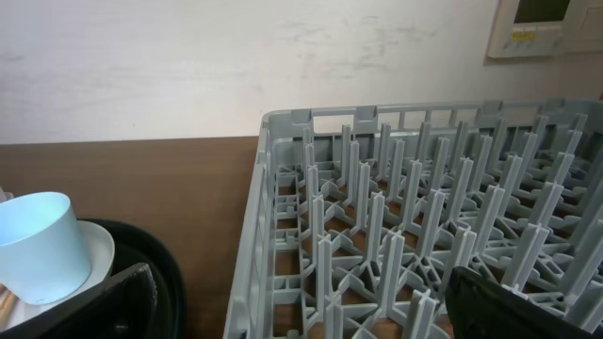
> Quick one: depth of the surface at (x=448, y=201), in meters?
0.348m
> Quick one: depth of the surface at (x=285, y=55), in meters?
0.556m
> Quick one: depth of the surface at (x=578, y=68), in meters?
0.563m
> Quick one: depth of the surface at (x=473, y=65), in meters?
0.561m
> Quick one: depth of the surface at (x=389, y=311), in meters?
0.255m
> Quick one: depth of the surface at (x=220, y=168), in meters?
0.524m
